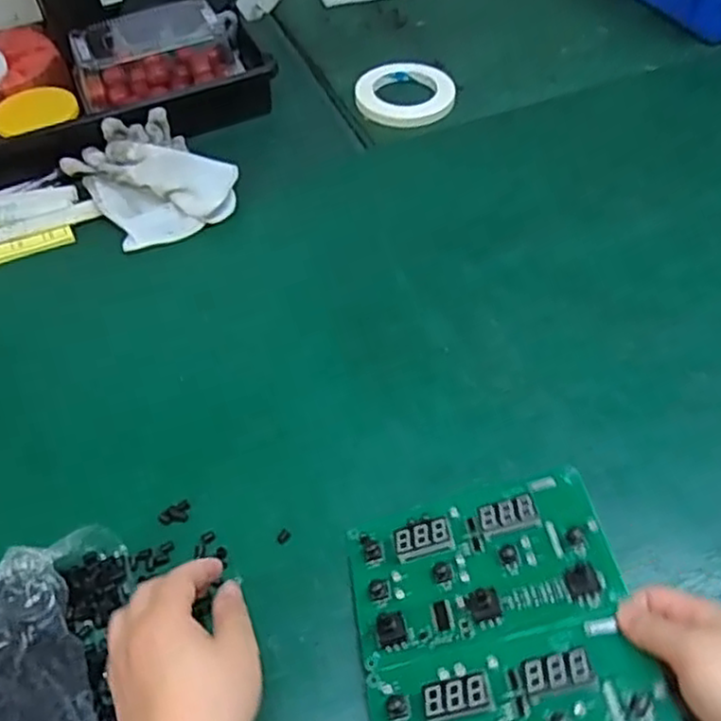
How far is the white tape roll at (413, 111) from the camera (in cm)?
82.4
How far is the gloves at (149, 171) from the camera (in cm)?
72.4
